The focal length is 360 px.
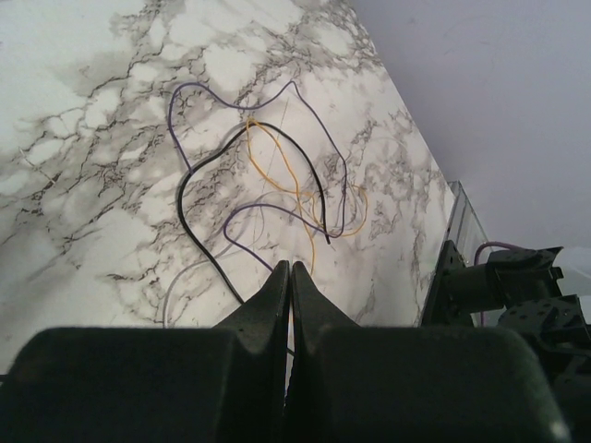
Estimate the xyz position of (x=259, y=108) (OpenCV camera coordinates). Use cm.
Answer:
(-3.3, -10.5, 33.0)

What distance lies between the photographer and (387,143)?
0.525 metres

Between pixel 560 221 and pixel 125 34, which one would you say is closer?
pixel 125 34

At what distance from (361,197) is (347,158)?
0.160 feet

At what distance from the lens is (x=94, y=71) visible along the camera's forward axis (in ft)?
0.731

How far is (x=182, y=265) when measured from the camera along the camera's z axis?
0.226m

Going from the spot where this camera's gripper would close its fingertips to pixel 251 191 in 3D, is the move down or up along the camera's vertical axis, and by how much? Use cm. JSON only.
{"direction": "up", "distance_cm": 4.3}

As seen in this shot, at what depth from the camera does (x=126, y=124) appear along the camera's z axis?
228mm

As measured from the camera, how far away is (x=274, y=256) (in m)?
0.287

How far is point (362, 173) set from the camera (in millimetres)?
439

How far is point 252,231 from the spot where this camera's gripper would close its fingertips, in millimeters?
132

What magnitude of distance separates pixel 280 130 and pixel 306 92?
0.086 meters

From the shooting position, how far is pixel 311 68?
1.406 feet

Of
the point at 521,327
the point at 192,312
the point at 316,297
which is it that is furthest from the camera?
the point at 521,327

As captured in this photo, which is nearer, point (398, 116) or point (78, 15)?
point (78, 15)

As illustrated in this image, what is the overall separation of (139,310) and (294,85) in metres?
0.286

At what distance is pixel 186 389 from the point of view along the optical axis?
0.030 m

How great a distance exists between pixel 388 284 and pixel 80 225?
0.312m

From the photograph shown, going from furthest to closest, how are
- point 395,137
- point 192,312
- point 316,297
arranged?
point 395,137
point 192,312
point 316,297

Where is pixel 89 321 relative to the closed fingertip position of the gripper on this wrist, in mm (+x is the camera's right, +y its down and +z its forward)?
(-96, 31, 29)

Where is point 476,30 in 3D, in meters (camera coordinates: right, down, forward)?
(0.309, -0.326, 0.608)

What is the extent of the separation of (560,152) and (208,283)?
0.683 m

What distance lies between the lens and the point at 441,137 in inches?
28.19

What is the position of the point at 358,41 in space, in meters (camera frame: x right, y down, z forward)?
(0.100, -0.286, 0.568)

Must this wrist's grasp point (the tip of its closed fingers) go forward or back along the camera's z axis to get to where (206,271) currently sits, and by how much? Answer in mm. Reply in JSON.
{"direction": "forward", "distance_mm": 87}

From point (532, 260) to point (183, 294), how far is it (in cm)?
38.5
